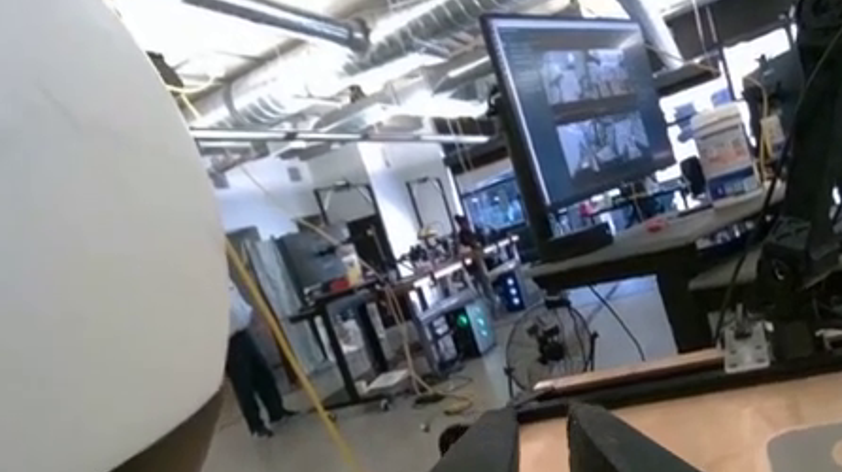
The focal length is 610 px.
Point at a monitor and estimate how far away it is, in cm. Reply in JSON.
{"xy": [571, 61], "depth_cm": 137.7}
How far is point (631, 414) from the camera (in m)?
0.725
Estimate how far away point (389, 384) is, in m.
4.372
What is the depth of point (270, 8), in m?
3.424
